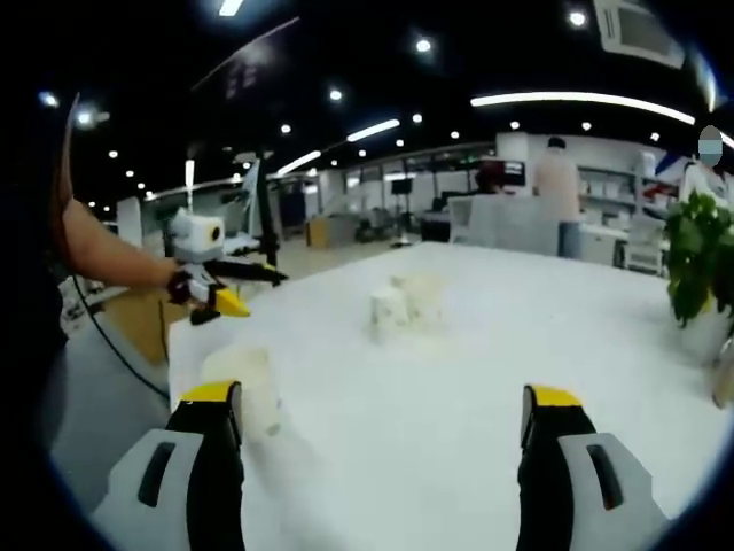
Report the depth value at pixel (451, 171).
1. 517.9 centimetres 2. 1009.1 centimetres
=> 1.
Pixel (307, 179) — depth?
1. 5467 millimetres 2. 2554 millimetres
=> 1.
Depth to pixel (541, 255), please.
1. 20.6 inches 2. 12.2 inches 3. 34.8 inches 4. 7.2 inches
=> 3.
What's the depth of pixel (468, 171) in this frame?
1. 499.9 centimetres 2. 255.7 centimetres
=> 1.
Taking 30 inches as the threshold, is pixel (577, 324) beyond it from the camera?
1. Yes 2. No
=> 2.
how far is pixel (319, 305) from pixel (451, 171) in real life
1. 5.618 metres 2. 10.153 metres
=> 1.
